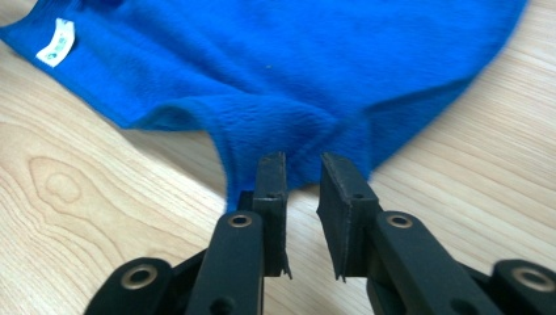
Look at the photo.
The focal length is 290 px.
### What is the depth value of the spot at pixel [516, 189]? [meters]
Close to 0.134 meters.

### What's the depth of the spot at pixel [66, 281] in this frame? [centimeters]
12.9 centimeters or so.

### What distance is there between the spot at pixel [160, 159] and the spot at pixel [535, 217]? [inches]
My estimate is 7.3 inches.

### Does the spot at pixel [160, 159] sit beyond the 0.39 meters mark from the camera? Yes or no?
No

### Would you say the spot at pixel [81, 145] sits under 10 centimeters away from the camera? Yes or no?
No

